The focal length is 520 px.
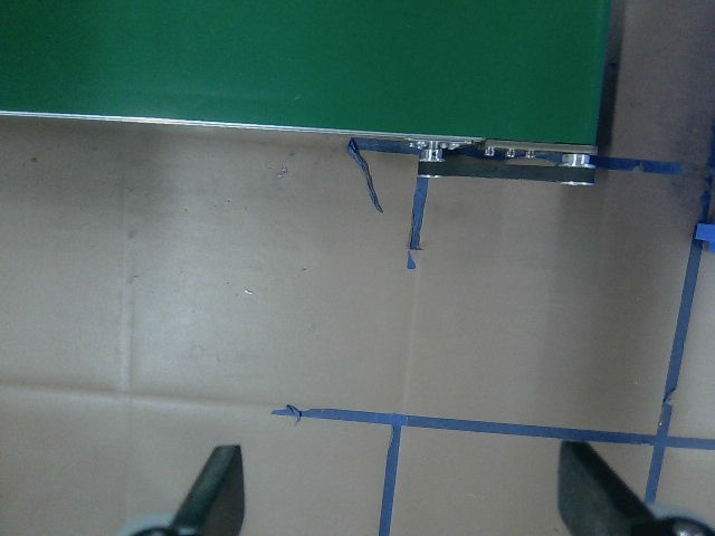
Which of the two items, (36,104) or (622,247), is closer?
(36,104)

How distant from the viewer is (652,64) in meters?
0.42

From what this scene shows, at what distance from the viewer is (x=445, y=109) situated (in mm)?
359

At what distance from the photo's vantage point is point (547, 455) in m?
0.47

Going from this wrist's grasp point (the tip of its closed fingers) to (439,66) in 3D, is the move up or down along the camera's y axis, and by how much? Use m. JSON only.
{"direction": "up", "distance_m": 0.196}

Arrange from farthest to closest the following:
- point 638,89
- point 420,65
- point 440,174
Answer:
1. point 638,89
2. point 440,174
3. point 420,65

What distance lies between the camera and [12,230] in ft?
1.48

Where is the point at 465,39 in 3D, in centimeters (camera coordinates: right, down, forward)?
(7.2, -15.5, 35.3)

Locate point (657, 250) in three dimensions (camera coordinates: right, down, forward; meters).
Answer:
(0.253, -0.015, 0.440)

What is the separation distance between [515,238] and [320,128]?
0.631 feet

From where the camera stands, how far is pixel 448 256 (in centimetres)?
44.5

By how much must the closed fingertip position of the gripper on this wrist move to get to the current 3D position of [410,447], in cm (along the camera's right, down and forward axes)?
(3.4, 10.5, 31.2)

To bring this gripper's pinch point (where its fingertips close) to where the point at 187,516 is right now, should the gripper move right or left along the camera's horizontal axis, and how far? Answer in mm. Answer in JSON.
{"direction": "left", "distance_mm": 49}

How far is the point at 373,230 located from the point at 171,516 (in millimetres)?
330

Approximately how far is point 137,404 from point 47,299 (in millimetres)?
123

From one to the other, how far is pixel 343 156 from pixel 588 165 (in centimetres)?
18.9

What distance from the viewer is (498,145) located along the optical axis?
1.171ft

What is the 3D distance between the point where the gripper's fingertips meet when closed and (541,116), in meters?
0.28

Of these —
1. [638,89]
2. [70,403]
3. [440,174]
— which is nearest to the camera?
[440,174]

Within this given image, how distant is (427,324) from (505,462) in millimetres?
148

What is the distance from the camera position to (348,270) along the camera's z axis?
1.474 feet

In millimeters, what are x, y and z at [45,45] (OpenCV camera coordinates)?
(-220, -156, 361)

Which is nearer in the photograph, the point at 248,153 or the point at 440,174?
the point at 440,174

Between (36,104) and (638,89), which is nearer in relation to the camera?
(36,104)

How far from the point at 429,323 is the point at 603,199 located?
0.18 metres

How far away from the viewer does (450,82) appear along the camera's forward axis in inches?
14.03

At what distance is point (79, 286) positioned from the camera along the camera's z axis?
1.497 ft
